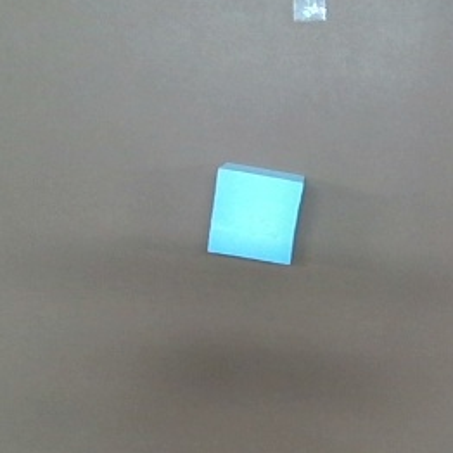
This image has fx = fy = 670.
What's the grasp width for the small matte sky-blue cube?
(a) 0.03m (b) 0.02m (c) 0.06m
(c)
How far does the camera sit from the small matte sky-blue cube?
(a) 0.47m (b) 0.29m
(a)
